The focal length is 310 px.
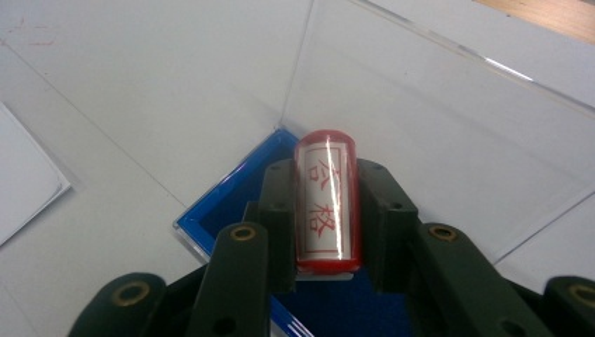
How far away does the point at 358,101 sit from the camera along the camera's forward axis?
21.9 centimetres

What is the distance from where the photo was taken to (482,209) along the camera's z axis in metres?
0.179

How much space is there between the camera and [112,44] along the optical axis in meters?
0.253

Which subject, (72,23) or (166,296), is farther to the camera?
(72,23)

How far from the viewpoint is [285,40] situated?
0.252 m

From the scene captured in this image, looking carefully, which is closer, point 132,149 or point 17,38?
point 132,149

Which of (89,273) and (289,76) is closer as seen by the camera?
(89,273)

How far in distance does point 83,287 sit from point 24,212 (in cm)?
6.3

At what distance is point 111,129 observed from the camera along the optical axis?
21.0 cm

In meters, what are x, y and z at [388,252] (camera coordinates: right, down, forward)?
(0.023, 0.021, 0.077)

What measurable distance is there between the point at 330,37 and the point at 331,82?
0.167 ft

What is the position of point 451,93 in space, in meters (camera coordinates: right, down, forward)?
(0.114, -0.056, 0.223)

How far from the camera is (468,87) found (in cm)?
22.5

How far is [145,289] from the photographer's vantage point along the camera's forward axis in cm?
5.9

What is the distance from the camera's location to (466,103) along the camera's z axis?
218 mm

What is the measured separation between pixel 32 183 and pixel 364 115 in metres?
0.217

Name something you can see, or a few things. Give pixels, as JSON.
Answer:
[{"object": "clear acrylic lid", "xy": [449, 111]}]

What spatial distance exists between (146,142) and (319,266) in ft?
0.545
